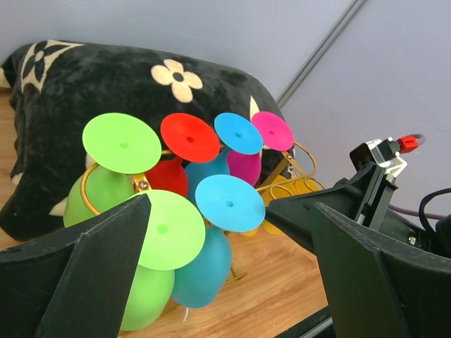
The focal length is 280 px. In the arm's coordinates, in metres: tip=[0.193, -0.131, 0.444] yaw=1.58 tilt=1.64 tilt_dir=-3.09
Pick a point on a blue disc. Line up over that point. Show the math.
Blue disc: pixel (238, 134)
Spot straight below the gripper: (173, 270)
Gap right in the picture: about 0.059 m
Gap up in the picture: about 0.209 m
Picture right, in the arm's axes = (cos(yaw), sin(yaw)) = (cos(1.58), sin(1.58)) = (-0.009, 1.000)
Picture up, in the arm's axes = (-sin(yaw), cos(yaw)) = (-1.000, -0.009)
Move = gap right * picture right + gap up * picture up = 0.059 * (-0.009, 1.000) + 0.209 * (-1.000, -0.009) = (-0.210, 0.057) m
New position = tip + move = (0.193, -0.131) + (-0.210, 0.057) = (-0.017, -0.074) m
Length of the move = sqrt((-0.210)^2 + 0.057^2) = 0.218 m
Lined up already (within 0.02 m)? 0.218 >= 0.02, so no
